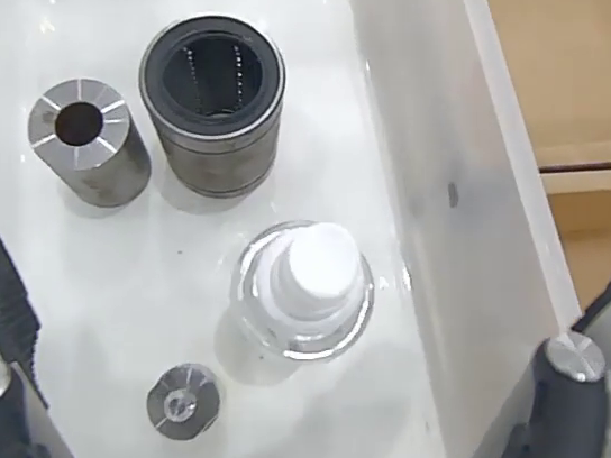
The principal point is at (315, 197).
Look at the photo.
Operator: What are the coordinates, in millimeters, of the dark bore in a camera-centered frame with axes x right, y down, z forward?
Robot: (-86, -26, 211)
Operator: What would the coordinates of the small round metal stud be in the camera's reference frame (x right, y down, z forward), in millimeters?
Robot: (-40, 67, 180)
